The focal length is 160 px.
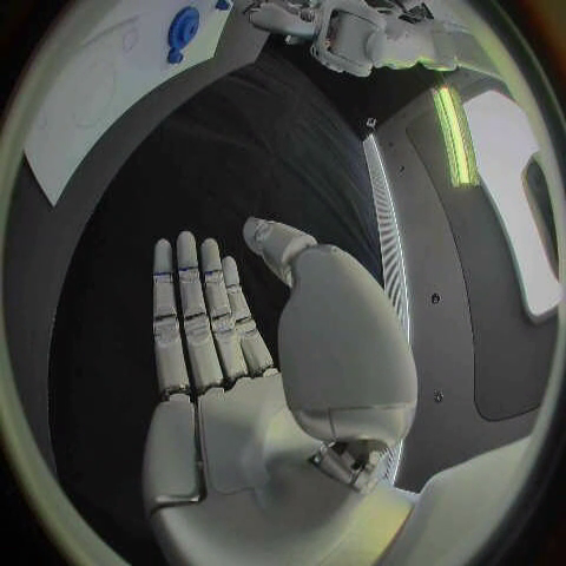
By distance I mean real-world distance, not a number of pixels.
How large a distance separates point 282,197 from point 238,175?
24.4 cm

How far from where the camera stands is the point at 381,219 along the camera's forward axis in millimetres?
1423

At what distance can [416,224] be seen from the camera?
1181mm

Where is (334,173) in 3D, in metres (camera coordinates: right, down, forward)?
(0.463, -0.733, 1.162)

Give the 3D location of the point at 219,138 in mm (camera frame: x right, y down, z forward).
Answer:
(-293, -578, 635)

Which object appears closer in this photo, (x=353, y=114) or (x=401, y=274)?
(x=401, y=274)

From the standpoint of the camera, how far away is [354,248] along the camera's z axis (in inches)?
42.58

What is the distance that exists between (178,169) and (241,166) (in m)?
0.295

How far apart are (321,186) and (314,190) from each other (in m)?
0.100

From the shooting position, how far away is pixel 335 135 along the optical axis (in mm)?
1405

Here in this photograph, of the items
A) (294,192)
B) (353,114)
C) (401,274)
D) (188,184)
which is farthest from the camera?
(353,114)

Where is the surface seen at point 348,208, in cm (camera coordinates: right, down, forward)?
(56.3, -48.9, 116.1)

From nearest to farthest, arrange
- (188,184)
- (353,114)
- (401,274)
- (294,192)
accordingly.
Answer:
(188,184)
(294,192)
(401,274)
(353,114)

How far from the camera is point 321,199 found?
0.975m

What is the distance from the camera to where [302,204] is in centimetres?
86.3

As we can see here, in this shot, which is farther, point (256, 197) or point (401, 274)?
point (401, 274)

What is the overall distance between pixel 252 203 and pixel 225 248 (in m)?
0.227

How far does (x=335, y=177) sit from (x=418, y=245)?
0.932 meters

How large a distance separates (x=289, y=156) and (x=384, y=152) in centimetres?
190.4

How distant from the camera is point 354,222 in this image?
1.167 m

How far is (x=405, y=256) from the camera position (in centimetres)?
122.4

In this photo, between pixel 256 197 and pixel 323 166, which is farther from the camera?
pixel 323 166

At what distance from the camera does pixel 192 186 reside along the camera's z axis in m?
0.539
